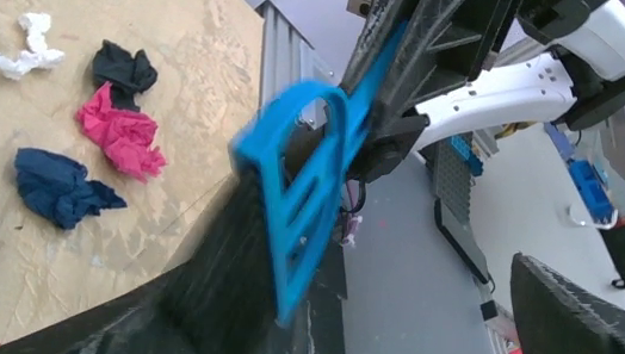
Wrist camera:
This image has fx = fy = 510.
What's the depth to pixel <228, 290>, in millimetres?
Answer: Pixel <228, 290> sits about 130 mm away.
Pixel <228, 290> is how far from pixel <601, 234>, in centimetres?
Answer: About 281.7 cm.
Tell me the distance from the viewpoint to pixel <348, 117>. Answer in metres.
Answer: Approximately 0.172 m.
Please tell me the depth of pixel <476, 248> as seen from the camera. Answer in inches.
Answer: Around 35.4 in.
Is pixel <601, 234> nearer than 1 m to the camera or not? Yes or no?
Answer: No
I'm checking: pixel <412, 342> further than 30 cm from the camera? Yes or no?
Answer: Yes
